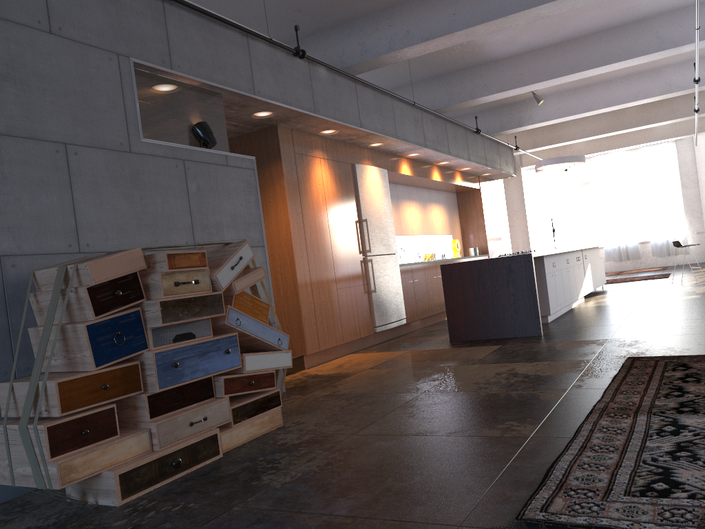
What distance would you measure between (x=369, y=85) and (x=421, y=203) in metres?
4.12

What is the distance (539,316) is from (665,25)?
4.55m

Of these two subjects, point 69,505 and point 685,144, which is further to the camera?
point 685,144

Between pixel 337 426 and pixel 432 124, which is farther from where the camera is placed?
pixel 432 124

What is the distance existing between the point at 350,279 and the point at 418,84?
4.05 m

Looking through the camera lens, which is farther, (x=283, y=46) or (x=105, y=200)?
(x=283, y=46)

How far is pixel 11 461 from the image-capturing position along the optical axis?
117 inches

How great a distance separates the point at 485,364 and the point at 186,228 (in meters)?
2.88

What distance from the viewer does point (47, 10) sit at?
3839mm

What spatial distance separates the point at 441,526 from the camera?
2278 millimetres

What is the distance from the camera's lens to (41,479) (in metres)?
2.85

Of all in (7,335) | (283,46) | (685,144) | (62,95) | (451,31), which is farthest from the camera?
(685,144)

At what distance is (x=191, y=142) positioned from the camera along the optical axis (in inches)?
196

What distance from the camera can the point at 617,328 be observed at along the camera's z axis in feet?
22.3

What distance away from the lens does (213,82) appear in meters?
5.13

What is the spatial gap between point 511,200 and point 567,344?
12382 millimetres

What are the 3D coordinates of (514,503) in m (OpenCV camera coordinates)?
(0.54, 0.89, 2.40)

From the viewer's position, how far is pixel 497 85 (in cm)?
941

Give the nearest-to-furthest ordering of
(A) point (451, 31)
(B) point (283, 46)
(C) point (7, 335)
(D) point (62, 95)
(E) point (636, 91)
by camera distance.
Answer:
(C) point (7, 335) < (D) point (62, 95) < (B) point (283, 46) < (A) point (451, 31) < (E) point (636, 91)

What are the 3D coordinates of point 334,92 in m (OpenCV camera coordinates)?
(-0.50, -2.10, 6.90)

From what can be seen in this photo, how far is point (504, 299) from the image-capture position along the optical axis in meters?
7.21

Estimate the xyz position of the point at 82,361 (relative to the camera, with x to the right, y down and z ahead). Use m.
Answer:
(-1.52, 0.43, 3.12)

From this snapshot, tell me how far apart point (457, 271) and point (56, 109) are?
4.81m
